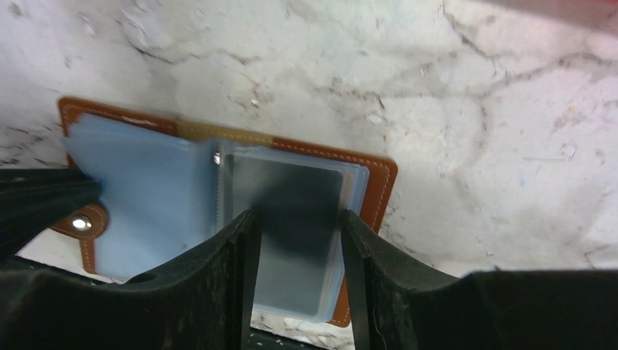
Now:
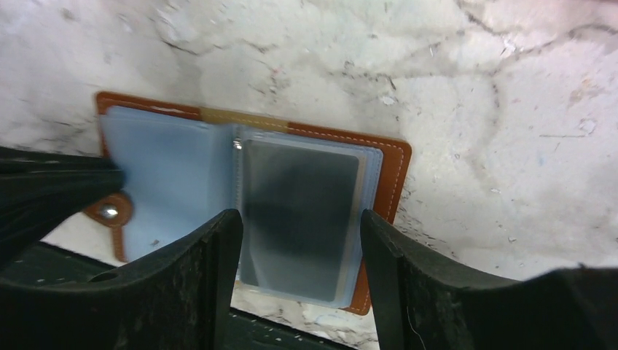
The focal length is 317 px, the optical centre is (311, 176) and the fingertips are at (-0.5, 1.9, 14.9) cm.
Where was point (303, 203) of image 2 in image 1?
[286, 221]
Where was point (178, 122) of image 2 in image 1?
[158, 138]
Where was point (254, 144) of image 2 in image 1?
[236, 158]
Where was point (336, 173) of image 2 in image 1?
[321, 188]
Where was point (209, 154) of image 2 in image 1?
[190, 170]
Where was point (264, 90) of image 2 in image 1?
[246, 103]
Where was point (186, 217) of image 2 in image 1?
[163, 234]
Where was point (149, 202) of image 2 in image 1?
[126, 215]
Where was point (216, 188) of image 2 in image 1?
[197, 203]
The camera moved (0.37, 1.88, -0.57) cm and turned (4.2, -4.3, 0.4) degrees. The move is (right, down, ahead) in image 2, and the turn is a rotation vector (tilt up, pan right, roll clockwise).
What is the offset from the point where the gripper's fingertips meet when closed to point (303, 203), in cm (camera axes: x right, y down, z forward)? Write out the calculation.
Match in image 1: (286, 221)
Lens distortion: small
With the camera's turn undone = (286, 221) rotated by (-4.2, 4.3, -0.4) degrees = (310, 245)
Shift in y = 245 - 203 = 42 px
Pixels from centre = 245 - 176 = 69 px
Depth = (focal length * move down - pixels from centre * move ahead) / shift = (317 * 1.88 - 69 * (-0.57)) / 42 = (595.96 - (-39.33)) / 42 = 635.29 / 42 = 15.1 cm
Right of the camera = (x - centre x) * depth / focal length = (303 - 311) * 15.1 / 317 = -0.4 cm
Down from the camera = (y - centre y) * depth / focal length = (203 - 176) * 15.1 / 317 = 1.3 cm
Offset = (right, down, depth) - fingertips = (-0.4, 1.3, 15.1) - (-0.5, 1.9, 14.9) = (0.1, -0.6, 0.2) cm
Between the fingers? maybe
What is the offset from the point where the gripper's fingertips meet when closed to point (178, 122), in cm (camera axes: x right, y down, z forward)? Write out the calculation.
Match in image 1: (158, 138)
Lens distortion: small
With the camera's turn undone = (158, 138) rotated by (-4.2, 4.3, -0.4) degrees = (187, 163)
Shift in y = 163 - 122 = 41 px
Pixels from centre = 163 - 176 = -13 px
Depth = (focal length * move down - pixels from centre * move ahead) / shift = (317 * 1.88 - (-13) * (-0.57)) / 41 = (595.96 - 7.41) / 41 = 588.55 / 41 = 14.4 cm
Right of the camera = (x - centre x) * depth / focal length = (178 - 311) * 14.4 / 317 = -6.0 cm
Down from the camera = (y - centre y) * depth / focal length = (122 - 176) * 14.4 / 317 = -2.5 cm
Offset = (right, down, depth) - fingertips = (-6.0, -2.5, 14.4) - (-0.5, 1.9, 14.9) = (-5.5, -4.4, -0.5) cm
Between the fingers? no
